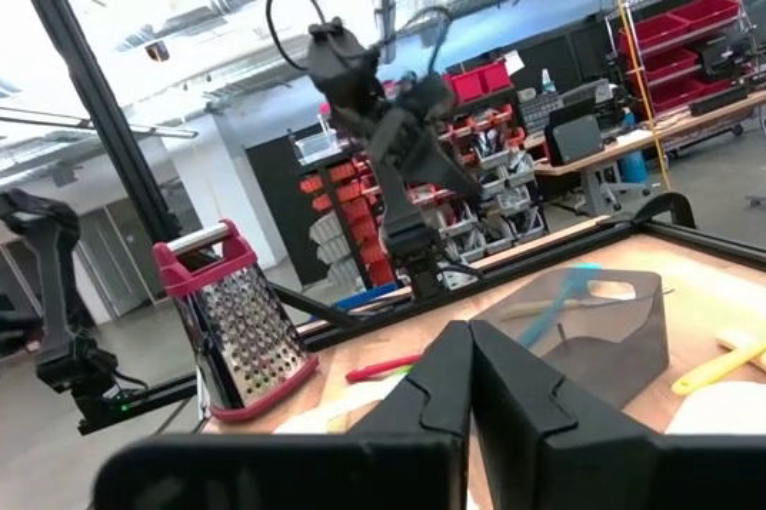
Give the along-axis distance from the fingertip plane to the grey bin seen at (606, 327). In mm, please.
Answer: Around 325 mm
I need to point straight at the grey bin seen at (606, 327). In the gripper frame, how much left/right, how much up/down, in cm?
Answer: 17.8 cm right, 17.3 cm down
